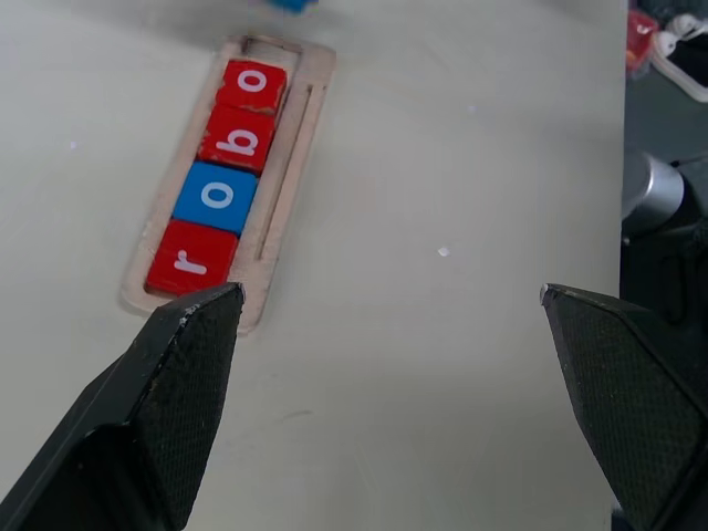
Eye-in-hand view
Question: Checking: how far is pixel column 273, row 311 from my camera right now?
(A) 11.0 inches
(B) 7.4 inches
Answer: (B)

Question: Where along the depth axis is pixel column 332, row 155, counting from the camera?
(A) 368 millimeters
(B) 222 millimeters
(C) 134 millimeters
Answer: (B)

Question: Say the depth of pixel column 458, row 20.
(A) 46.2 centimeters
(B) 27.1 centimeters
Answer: (B)

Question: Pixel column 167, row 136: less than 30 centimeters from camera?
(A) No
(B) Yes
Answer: (B)

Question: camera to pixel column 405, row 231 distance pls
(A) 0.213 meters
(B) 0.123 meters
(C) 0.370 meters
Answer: (A)

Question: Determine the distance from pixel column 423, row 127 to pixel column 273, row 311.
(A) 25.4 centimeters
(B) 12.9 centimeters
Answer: (B)

